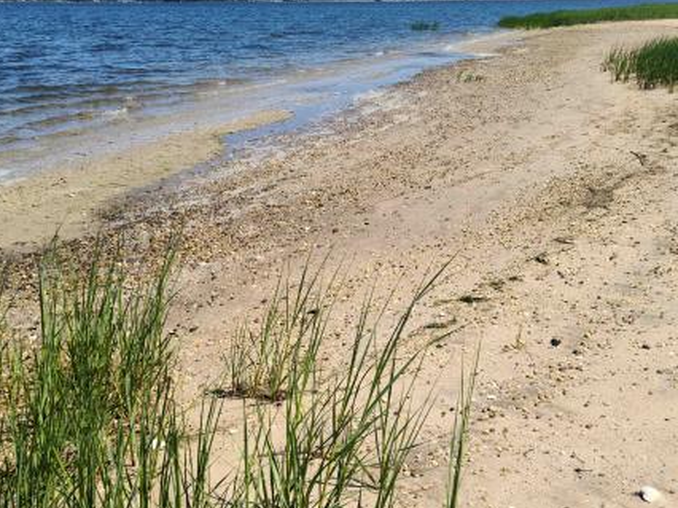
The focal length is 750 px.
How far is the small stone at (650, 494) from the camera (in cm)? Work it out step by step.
Edges: (638, 494), (662, 494)
Real size ≈ 9.8 cm
Size in pixels = 662 − 638 = 24 px
Depth = focal length × real size ÷ size in pixels = 750 × 9.8 ÷ 24 = 306.3 cm
